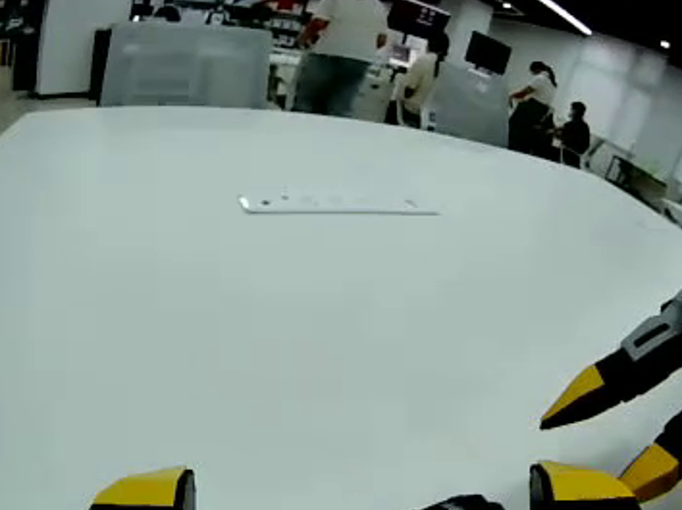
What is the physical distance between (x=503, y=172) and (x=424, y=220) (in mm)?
547

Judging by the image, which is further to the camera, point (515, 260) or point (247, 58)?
point (247, 58)

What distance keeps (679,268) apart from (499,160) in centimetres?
59.1

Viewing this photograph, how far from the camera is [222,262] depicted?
1.228ft

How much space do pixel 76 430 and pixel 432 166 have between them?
0.796 meters

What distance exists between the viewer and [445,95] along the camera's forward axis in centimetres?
161.7

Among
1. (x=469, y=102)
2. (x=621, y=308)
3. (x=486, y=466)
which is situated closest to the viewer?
(x=486, y=466)

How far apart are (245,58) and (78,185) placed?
778 millimetres

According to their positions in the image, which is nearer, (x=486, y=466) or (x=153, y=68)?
(x=486, y=466)

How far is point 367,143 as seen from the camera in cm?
88.3

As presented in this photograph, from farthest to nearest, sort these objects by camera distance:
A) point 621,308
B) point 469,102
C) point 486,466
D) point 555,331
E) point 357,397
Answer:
point 469,102, point 621,308, point 555,331, point 357,397, point 486,466

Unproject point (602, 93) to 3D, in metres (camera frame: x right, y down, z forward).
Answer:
(4.054, -2.645, 5.159)

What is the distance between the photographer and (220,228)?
428mm

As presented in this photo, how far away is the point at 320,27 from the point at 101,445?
2.769 m

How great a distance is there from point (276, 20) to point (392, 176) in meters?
5.921

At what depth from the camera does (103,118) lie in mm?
719

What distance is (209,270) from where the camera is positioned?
0.358m

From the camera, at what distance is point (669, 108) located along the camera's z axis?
415.5 centimetres

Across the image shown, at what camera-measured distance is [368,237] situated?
48.0cm

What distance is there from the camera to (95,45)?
371.5cm

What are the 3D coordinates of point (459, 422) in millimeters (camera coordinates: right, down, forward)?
(82, 119, 263)

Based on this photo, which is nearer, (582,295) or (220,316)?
(220,316)

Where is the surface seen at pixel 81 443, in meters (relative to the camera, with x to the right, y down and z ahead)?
(-0.154, 0.106, 0.185)
